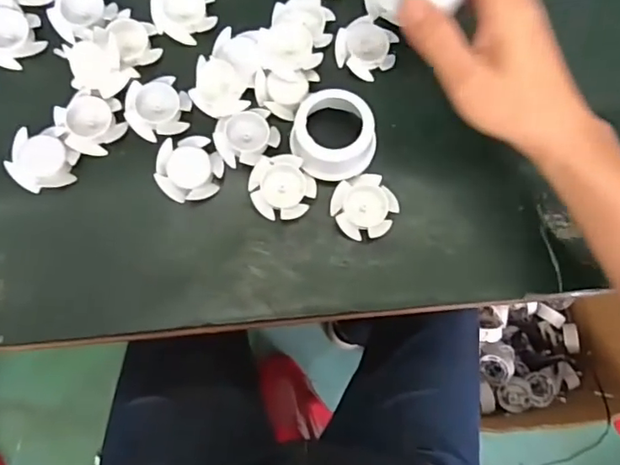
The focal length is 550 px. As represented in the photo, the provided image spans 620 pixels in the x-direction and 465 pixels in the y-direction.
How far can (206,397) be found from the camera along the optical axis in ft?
1.674

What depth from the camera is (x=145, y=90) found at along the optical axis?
347 mm

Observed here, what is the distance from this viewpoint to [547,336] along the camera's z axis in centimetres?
96.7

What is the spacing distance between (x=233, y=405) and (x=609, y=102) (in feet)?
1.351

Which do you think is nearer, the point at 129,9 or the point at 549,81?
the point at 549,81

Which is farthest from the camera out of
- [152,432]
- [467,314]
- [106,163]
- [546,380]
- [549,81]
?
[546,380]

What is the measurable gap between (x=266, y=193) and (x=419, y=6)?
0.139m

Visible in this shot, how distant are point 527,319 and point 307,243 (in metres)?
0.741

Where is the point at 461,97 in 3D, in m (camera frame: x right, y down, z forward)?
(0.082, -0.073, 0.295)

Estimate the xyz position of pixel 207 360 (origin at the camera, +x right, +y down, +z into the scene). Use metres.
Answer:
(-0.096, 0.121, 0.513)

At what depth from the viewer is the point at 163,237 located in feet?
1.190

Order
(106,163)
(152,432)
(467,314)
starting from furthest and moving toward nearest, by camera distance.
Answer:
(467,314) → (152,432) → (106,163)

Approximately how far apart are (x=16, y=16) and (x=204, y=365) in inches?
12.70

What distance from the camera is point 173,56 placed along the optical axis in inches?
14.38

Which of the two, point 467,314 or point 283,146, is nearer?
point 283,146

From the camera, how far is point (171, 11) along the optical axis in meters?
0.361

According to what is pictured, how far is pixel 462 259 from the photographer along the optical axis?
36.5cm

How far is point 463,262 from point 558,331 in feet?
2.364

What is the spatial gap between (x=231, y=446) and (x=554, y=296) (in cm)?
32.1

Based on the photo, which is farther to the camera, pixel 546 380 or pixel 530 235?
pixel 546 380

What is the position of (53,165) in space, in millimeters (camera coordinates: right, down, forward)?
(-156, -41, 331)

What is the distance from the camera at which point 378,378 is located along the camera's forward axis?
567 millimetres

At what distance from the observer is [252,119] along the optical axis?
1.138 ft
